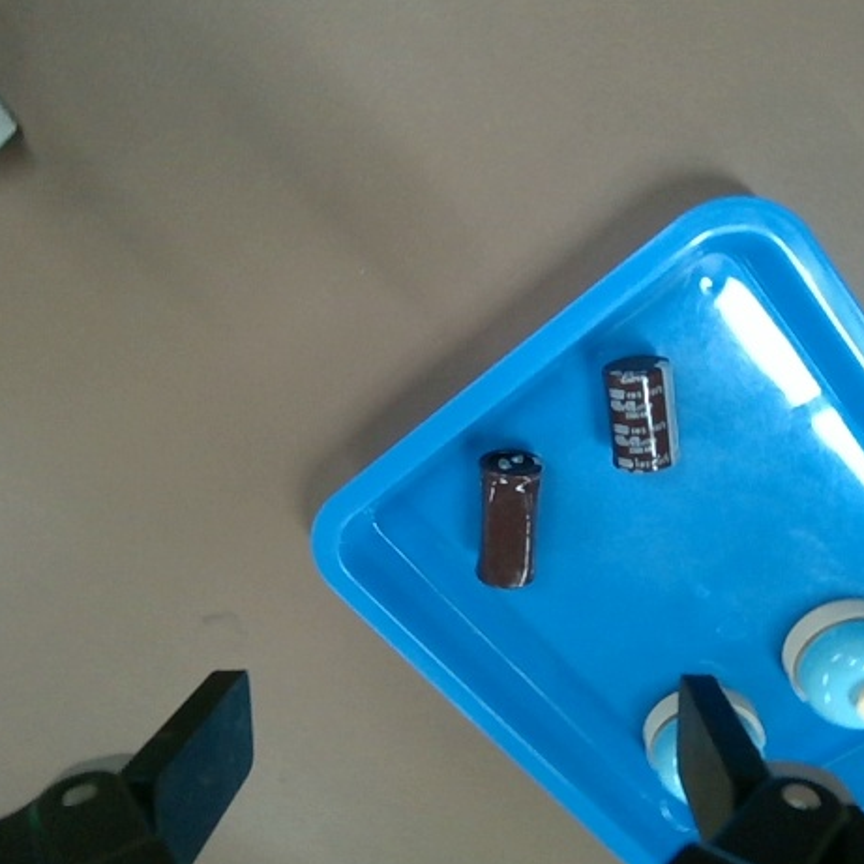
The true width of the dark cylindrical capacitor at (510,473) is 1 inch.
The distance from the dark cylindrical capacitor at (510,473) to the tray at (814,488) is 6 inches.
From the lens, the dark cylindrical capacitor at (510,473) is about 13 inches away.
